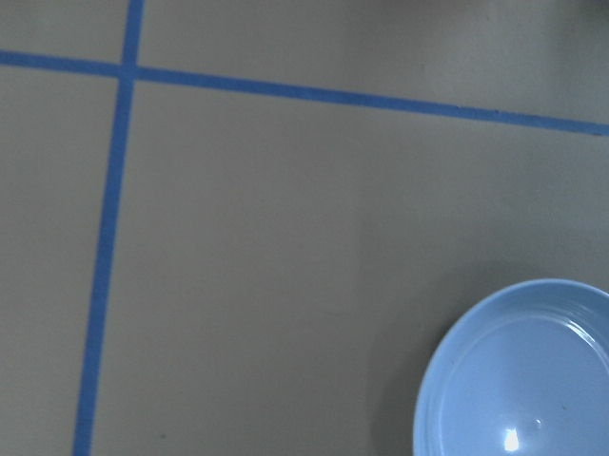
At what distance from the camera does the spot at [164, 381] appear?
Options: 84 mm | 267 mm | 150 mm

267 mm

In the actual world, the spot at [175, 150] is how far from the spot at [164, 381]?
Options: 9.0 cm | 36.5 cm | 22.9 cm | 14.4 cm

14.4 cm

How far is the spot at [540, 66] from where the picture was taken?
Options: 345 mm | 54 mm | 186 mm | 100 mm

345 mm

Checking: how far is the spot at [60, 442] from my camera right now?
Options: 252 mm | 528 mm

252 mm

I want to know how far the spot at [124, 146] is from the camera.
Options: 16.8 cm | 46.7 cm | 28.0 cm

28.0 cm

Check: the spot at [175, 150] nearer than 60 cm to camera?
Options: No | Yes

Yes

